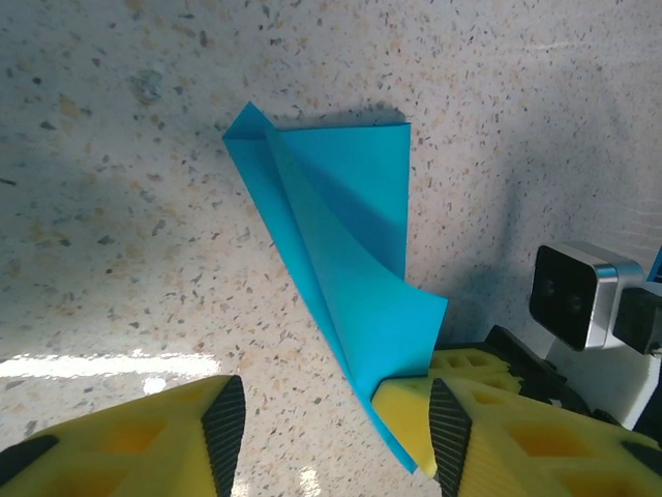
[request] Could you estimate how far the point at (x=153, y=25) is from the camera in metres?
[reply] 0.098
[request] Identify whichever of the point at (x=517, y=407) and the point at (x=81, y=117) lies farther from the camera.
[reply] point at (x=81, y=117)
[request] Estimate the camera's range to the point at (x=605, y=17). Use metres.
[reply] 0.246
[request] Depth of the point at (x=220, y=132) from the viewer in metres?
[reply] 0.116
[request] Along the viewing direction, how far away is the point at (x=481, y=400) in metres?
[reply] 0.077
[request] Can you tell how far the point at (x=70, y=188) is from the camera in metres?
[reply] 0.097
